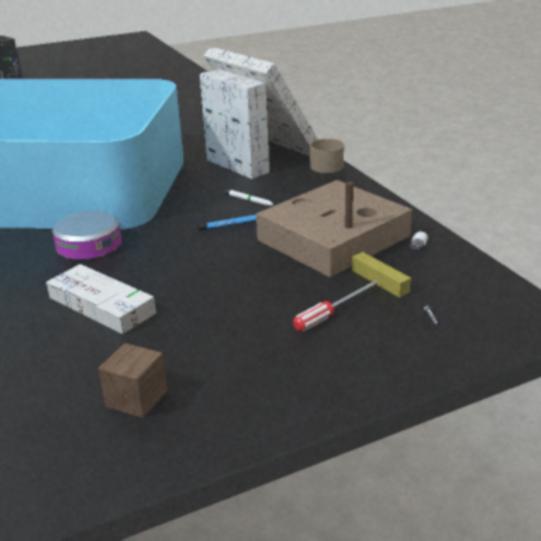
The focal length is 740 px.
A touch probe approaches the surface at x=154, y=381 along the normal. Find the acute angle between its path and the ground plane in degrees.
roughly 0 deg

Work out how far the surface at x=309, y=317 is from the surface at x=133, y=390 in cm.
roughly 21.5 centimetres

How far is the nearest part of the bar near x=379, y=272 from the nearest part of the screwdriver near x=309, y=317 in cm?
roughly 0.6 centimetres

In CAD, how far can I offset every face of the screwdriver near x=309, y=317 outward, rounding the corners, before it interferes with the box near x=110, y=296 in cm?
roughly 16.2 centimetres

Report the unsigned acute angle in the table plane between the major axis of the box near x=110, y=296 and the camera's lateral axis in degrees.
roughly 38 deg

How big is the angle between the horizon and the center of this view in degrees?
roughly 30 deg

